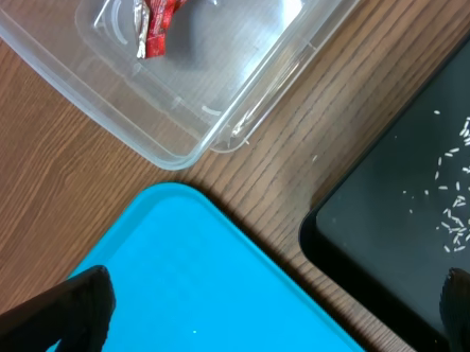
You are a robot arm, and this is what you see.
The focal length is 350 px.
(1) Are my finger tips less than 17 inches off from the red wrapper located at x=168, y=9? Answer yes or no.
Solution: yes
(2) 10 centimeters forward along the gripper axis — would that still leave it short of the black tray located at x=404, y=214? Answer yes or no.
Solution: yes
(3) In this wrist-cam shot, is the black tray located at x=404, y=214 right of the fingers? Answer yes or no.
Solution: yes
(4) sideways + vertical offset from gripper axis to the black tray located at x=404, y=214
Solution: 4.1 inches right; 3.3 inches down
